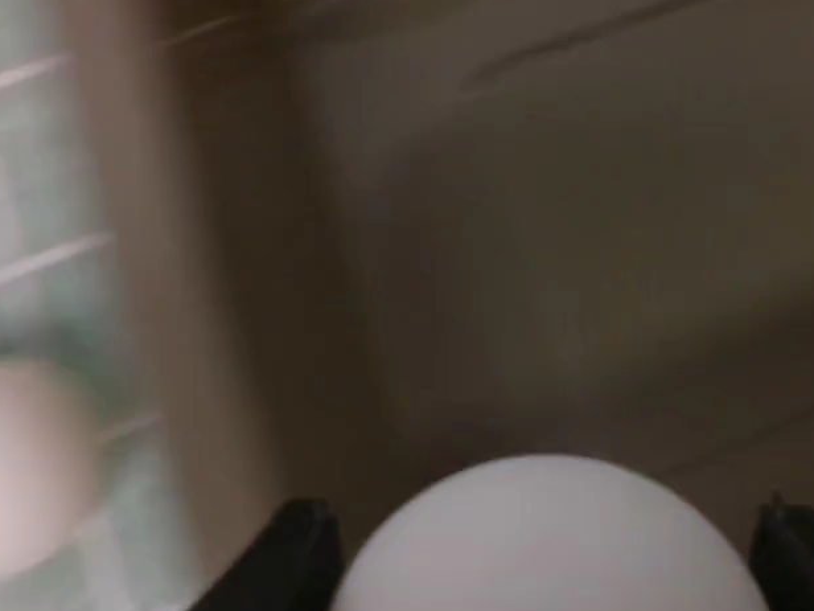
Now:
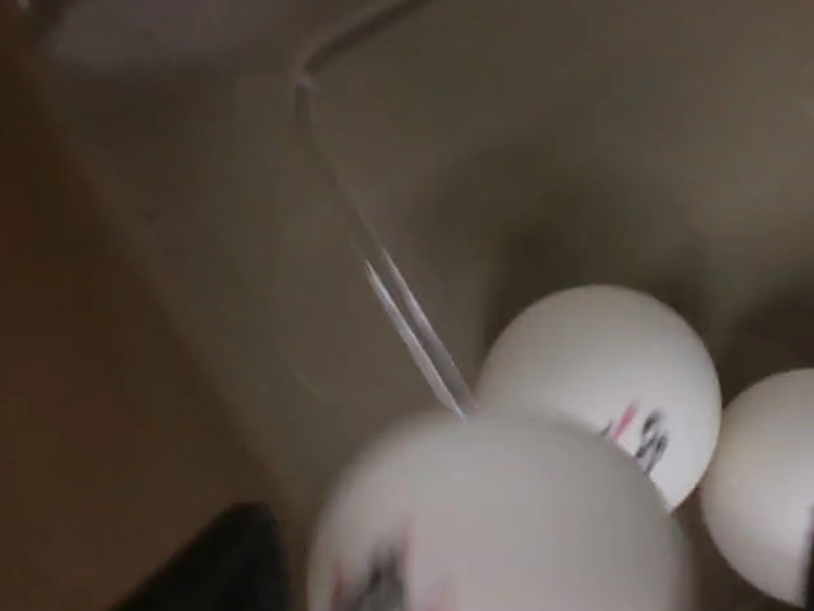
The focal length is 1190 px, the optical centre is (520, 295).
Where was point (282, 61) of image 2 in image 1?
[448, 73]
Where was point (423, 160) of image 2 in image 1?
[542, 161]
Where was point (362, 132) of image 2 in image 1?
[499, 133]
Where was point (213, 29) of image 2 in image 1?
[402, 44]
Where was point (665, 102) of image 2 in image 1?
[740, 148]
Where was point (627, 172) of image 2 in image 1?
[703, 196]
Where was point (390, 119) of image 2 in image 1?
[522, 127]
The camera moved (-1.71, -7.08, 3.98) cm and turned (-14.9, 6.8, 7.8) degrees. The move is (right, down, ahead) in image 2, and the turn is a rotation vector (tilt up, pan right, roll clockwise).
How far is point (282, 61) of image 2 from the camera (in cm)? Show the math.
In image 1: (448, 73)
Lens distortion: small
With the camera's turn undone = (448, 73) rotated by (14.9, -6.8, -7.8) degrees = (236, -254)
Disparity in y = -254 − 61 = -315 px
Pixels from centre = -254 − 295 = -549 px
Depth = (focal length × move down − pixels from centre × move ahead) ÷ disparity = (1190 × (-7.08) − (-549) × 3.98) ÷ (-315) = (-8425.2 − (-2185.02)) ÷ (-315) = -6240.18 ÷ (-315) = 19.8 cm
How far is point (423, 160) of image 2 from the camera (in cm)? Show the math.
In image 1: (542, 161)
Lens distortion: small
With the camera's turn undone = (542, 161) rotated by (14.9, -6.8, -7.8) degrees = (355, -163)
Disparity in y = -163 − 160 = -323 px
Pixels from centre = -163 − 295 = -458 px
Depth = (focal length × move down − pixels from centre × move ahead) ÷ disparity = (1190 × (-7.08) − (-458) × 3.98) ÷ (-323) = (-8425.2 − (-1822.84)) ÷ (-323) = -6602.36 ÷ (-323) = 20.4 cm
